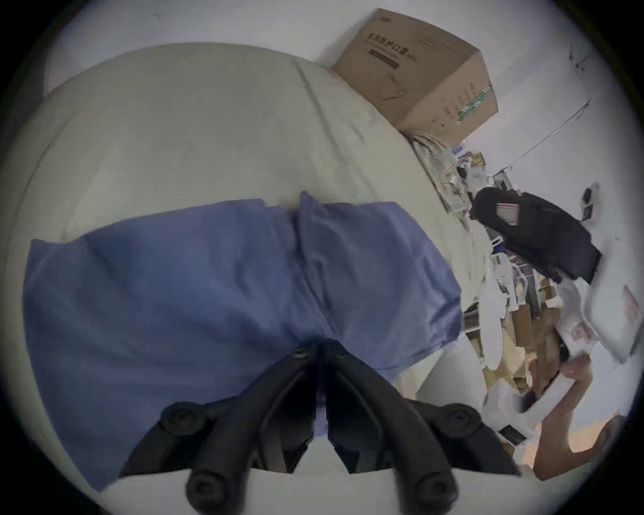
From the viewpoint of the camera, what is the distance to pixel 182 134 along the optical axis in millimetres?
140

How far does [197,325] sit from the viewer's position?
0.10 metres

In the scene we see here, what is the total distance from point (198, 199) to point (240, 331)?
4.30 inches

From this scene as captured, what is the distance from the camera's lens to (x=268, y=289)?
12.4cm

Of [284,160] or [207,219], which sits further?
[284,160]

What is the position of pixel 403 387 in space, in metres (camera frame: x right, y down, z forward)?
(0.083, 0.133, 0.156)

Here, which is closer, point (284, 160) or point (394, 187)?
point (284, 160)

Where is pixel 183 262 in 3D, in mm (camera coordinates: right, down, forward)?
(-88, 3, 101)

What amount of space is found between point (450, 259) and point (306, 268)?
1.059ft

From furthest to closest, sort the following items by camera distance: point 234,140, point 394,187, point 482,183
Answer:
point 482,183 → point 394,187 → point 234,140

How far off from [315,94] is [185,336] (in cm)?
50.7

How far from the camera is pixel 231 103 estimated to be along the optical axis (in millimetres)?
194

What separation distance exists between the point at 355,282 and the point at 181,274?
0.13 m

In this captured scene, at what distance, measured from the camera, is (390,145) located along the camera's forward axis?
0.41m

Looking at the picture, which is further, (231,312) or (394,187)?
(394,187)

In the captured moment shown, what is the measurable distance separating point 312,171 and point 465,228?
553 mm

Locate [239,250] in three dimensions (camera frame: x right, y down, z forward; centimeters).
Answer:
(-5.8, -0.5, 12.6)

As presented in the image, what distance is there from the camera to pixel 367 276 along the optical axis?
0.507ft

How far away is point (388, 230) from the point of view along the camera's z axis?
0.578ft

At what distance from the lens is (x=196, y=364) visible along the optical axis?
8.8 centimetres

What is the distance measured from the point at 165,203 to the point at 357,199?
207 millimetres

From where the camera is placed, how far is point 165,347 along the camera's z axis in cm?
8.2

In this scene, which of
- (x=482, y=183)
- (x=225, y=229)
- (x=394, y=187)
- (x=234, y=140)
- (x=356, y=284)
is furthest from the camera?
(x=482, y=183)
